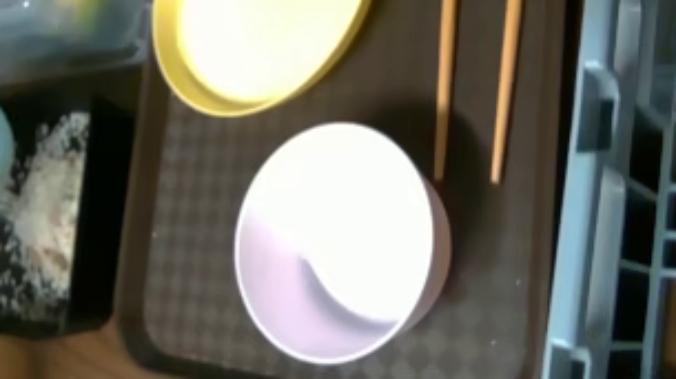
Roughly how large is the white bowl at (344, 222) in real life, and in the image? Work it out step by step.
Physical span ~ 11.2 cm
Edges: (275, 152), (395, 333)
Span in pixels = sqrt((395 - 275)**2 + (333 - 152)**2) = 217 px
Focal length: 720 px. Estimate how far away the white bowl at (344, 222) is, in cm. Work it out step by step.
Depth = focal length * physical span / span in pixels = 720 * 11.2 / 217 = 37.2 cm
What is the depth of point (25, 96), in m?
0.616
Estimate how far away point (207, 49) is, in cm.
49.5
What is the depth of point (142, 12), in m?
0.543
